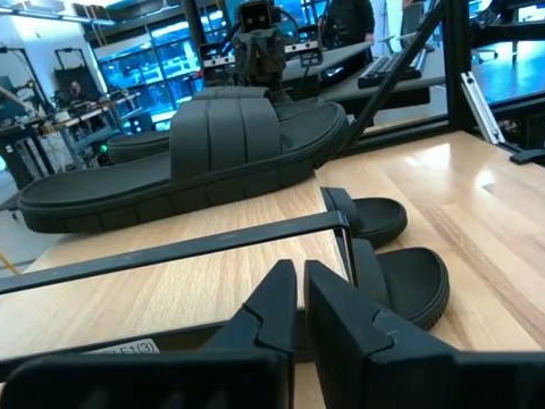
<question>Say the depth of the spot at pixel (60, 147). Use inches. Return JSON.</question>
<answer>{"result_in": 152.5}</answer>
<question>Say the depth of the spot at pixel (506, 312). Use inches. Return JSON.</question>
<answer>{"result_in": 11.6}</answer>
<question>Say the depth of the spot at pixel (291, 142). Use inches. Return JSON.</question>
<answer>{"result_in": 11.2}</answer>
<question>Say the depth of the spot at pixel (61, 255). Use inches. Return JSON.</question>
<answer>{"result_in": 10.2}</answer>
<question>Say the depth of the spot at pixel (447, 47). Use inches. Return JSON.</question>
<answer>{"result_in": 26.6}</answer>
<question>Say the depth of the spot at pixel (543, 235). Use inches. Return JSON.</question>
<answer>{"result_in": 14.7}</answer>
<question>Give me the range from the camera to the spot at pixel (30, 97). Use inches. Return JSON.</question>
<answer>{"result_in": 146.9}</answer>
